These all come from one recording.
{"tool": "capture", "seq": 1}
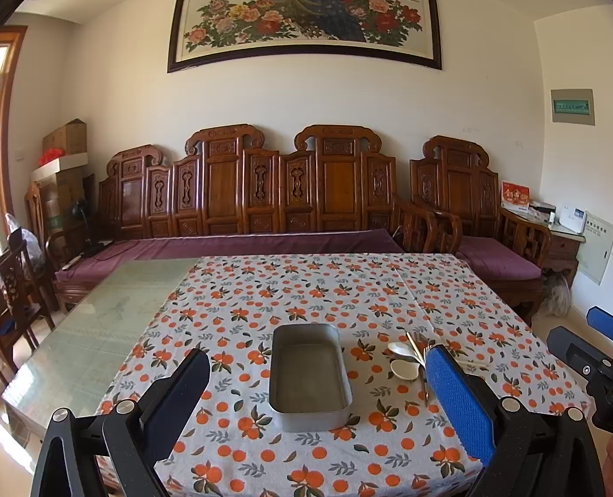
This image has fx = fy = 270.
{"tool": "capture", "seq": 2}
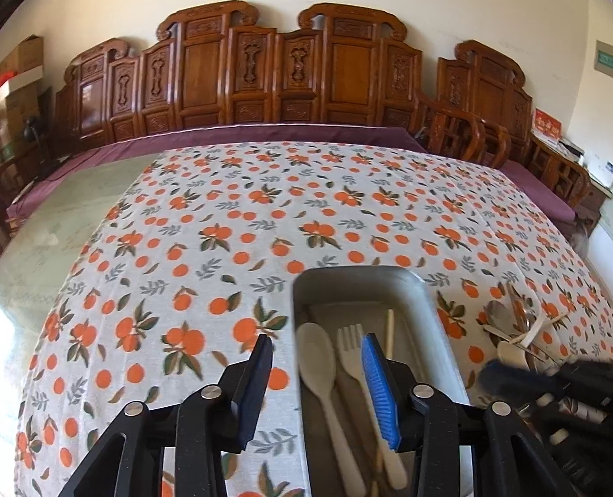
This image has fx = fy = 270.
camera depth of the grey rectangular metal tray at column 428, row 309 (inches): 8.5
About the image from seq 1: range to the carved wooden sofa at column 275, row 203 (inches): 62.3
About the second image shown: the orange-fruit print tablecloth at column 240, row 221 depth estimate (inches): 14.8
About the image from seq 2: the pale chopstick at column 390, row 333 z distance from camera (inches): 9.6
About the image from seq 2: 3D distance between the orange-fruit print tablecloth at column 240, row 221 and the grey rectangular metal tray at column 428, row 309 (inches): 10.7
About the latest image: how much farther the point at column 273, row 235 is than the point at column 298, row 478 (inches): 8.2
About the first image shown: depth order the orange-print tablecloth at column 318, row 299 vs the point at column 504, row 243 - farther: point at column 504, row 243
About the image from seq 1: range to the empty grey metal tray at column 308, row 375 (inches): 17.6
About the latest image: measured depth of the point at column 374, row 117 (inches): 45.8
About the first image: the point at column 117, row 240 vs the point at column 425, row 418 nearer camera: point at column 425, row 418
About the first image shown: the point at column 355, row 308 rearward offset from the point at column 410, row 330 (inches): 3.7
